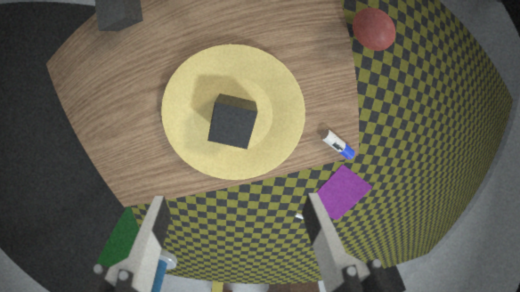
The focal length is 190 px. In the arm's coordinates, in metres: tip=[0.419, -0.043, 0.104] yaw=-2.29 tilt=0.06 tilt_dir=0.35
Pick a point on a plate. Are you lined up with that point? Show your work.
Plate: pixel (240, 82)
Where the gripper would land: (240, 130)
Offset right in the picture ≈ 0.000 m
Offset up in the picture ≈ 0.046 m
Picture right, in the arm's axes = (cos(yaw), sin(yaw)) = (cos(-2.29), sin(-2.29)) = (-0.659, -0.752)
Picture up, in the arm's axes = (-sin(yaw), cos(yaw)) = (0.752, -0.659)
Move = offset right × picture right + offset up × picture up = 0.000 × (-0.659, -0.752) + 0.046 × (0.752, -0.659) = (0.035, -0.030) m
Goal = tip + move = (0.419, -0.043) + (0.035, -0.030) = (0.454, -0.073) m
Length of the move = √(0.035² + (-0.030)²) = 0.046 m
Lined up (within 0.02 m)? 0.046 ≥ 0.02, so no
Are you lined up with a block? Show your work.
Block: pixel (232, 121)
Where the gripper would land: (240, 130)
Offset right in the picture ≈ -0.009 m
Offset up in the picture ≈ 0.010 m
Picture right, in the arm's axes = (cos(yaw), sin(yaw)) = (cos(-2.29), sin(-2.29)) = (-0.659, -0.752)
Picture up, in the arm's axes = (-sin(yaw), cos(yaw)) = (0.752, -0.659)
Move = offset right × picture right + offset up × picture up = -0.009 × (-0.659, -0.752) + 0.010 × (0.752, -0.659) = (0.013, 0.000) m
Goal = tip + move = (0.419, -0.043) + (0.013, 0.000) = (0.432, -0.043) m
Length of the move = √(0.013² + 0.000²) = 0.013 m
Lined up (within 0.02 m)? 0.013 < 0.02, so yes
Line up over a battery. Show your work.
Battery: pixel (337, 143)
Where the gripper would land: (240, 130)
Offset right in the picture ≈ 0.142 m
Offset up in the picture ≈ -0.031 m
Picture right, in the arm's axes = (cos(yaw), sin(yaw)) = (cos(-2.29), sin(-2.29)) = (-0.659, -0.752)
Picture up, in the arm's axes = (-sin(yaw), cos(yaw)) = (0.752, -0.659)
Move = offset right × picture right + offset up × picture up = 0.142 × (-0.659, -0.752) + (-0.031) × (0.752, -0.659) = (-0.117, -0.086) m
Goal = tip + move = (0.419, -0.043) + (-0.117, -0.086) = (0.302, -0.129) m
Length of the move = √((-0.117)² + (-0.086)²) = 0.145 m
Lined up before moving (within 0.02 m)? 0.145 ≥ 0.02, so no
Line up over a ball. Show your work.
Ball: pixel (374, 28)
Where the gripper would land: (240, 130)
Offset right in the picture ≈ 0.150 m
Offset up in the picture ≈ 0.133 m
Picture right, in the arm's axes = (cos(yaw), sin(yaw)) = (cos(-2.29), sin(-2.29)) = (-0.659, -0.752)
Picture up, in the arm's axes = (-sin(yaw), cos(yaw)) = (0.752, -0.659)
Move = offset right × picture right + offset up × picture up = 0.150 × (-0.659, -0.752) + 0.133 × (0.752, -0.659) = (0.001, -0.200) m
Goal = tip + move = (0.419, -0.043) + (0.001, -0.200) = (0.420, -0.243) m
Length of the move = √(0.001² + (-0.200)²) = 0.200 m
Lined up before moving (within 0.02 m)? 0.200 ≥ 0.02, so no
